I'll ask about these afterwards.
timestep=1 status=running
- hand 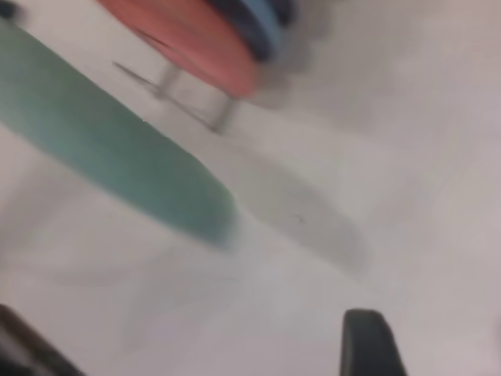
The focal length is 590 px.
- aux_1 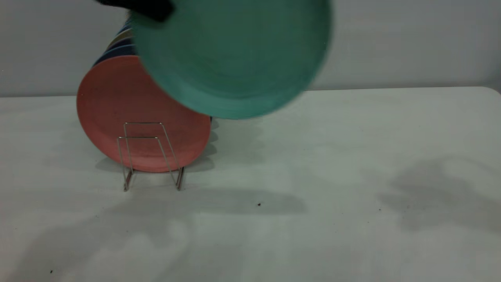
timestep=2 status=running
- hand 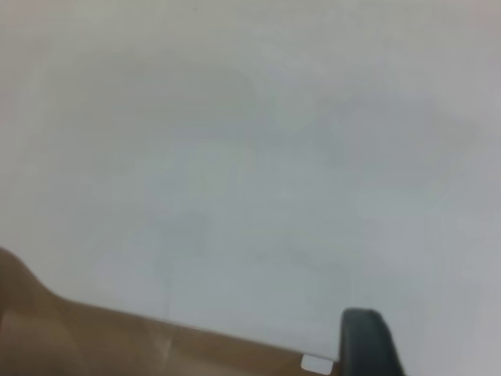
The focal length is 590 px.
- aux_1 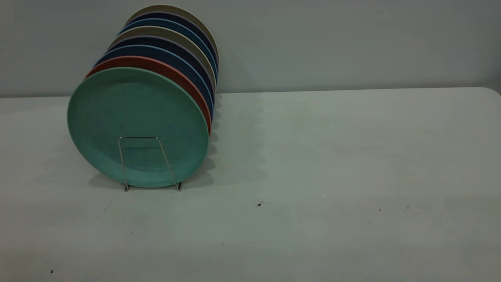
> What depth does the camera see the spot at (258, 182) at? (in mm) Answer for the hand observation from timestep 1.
569 millimeters
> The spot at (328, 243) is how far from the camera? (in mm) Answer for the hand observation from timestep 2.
407 millimeters
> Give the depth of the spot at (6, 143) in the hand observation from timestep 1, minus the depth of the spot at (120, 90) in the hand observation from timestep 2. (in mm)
267 millimeters
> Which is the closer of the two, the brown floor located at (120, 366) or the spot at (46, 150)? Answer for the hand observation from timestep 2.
the spot at (46, 150)
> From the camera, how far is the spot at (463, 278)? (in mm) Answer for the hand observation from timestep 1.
481 millimeters
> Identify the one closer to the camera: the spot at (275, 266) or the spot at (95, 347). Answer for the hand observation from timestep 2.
the spot at (275, 266)
